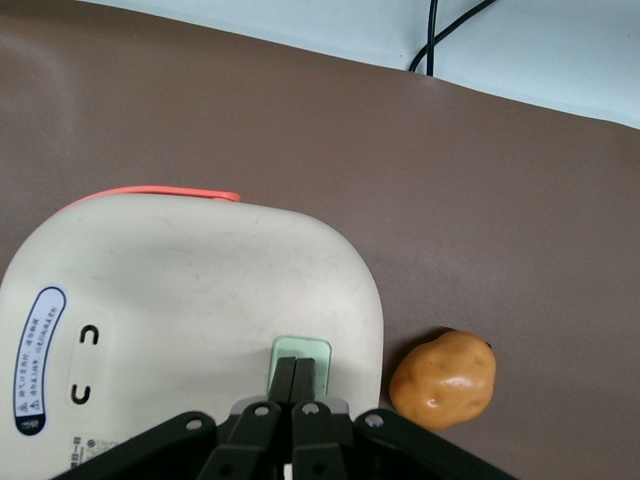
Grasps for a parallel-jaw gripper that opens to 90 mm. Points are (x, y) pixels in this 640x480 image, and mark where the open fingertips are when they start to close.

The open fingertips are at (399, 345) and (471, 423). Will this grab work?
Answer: Yes

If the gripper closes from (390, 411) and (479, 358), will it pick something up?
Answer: No

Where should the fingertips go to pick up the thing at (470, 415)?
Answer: [[422, 422], [448, 322]]

